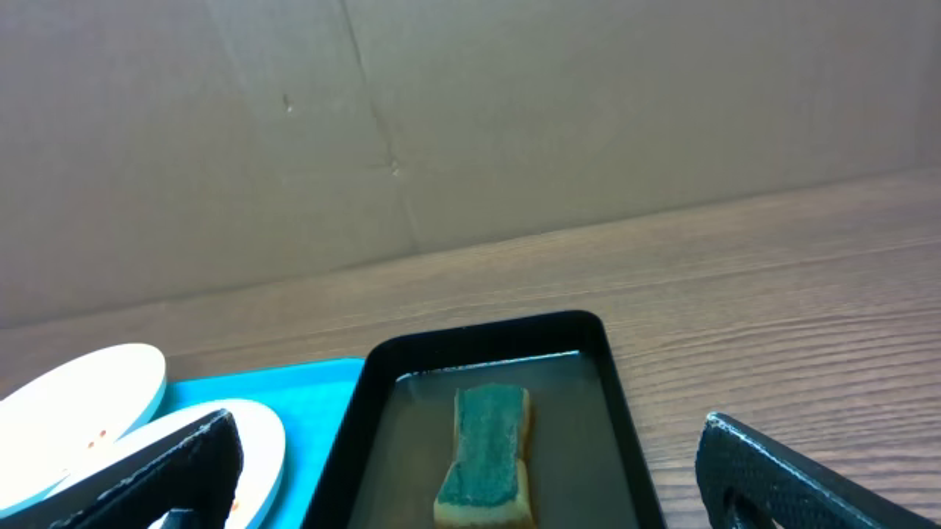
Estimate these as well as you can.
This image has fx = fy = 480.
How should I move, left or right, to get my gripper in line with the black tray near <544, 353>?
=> right
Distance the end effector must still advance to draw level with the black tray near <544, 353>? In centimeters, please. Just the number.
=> 25.2
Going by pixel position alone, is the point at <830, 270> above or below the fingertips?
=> above
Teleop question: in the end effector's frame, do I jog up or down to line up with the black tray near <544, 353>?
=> down
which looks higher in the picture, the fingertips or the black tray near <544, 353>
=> the black tray near <544, 353>
